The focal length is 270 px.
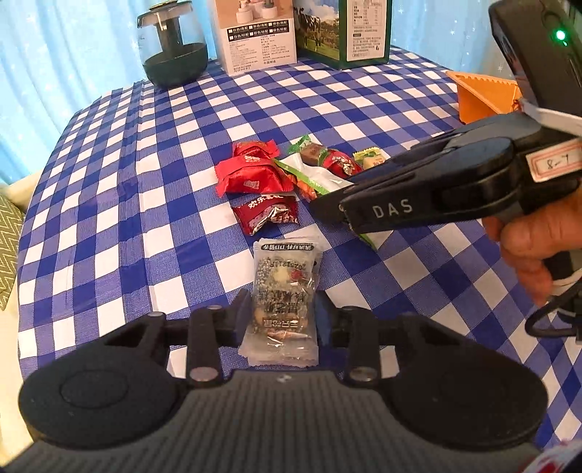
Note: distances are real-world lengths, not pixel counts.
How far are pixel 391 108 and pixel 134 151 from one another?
34.0 cm

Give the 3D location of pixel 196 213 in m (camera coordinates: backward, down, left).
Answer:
(-0.228, -0.014, 0.076)

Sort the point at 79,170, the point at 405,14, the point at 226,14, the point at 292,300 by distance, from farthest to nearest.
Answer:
the point at 405,14 → the point at 226,14 → the point at 79,170 → the point at 292,300

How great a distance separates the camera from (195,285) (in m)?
0.188

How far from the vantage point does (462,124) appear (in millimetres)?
304

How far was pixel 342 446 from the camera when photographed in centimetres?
3.8

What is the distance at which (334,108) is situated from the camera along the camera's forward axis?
319mm

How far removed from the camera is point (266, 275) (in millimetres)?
157

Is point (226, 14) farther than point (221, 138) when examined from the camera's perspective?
Yes

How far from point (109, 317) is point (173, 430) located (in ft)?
0.577

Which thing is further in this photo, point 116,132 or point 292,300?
point 116,132

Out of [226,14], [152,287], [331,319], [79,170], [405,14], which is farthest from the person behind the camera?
[405,14]

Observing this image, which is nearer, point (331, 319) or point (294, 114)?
point (331, 319)

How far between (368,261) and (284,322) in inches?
3.34

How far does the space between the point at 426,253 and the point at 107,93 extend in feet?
2.259

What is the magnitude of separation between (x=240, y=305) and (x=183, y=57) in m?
0.451

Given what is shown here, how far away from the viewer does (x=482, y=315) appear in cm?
15.4

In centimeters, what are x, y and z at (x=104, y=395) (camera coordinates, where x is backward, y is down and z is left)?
(-4.4, 3.8, 4.1)

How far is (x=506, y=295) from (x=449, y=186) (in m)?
0.159

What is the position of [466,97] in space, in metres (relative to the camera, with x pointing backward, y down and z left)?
(-0.265, -0.175, -0.240)

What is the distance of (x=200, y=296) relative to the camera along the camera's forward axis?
18.2 cm

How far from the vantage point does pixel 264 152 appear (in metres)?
0.257

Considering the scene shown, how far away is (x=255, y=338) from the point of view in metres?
0.138
